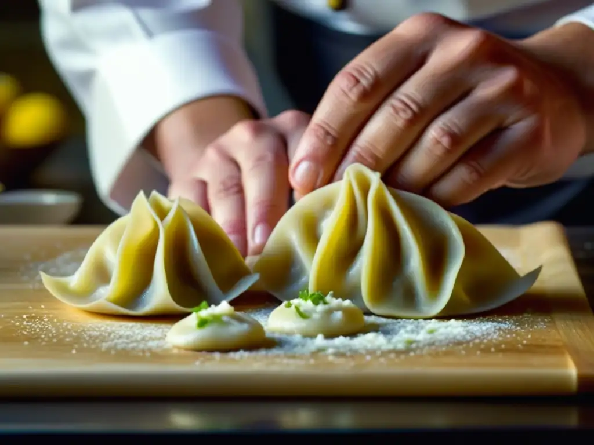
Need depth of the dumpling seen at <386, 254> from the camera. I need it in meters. 0.536 meters.
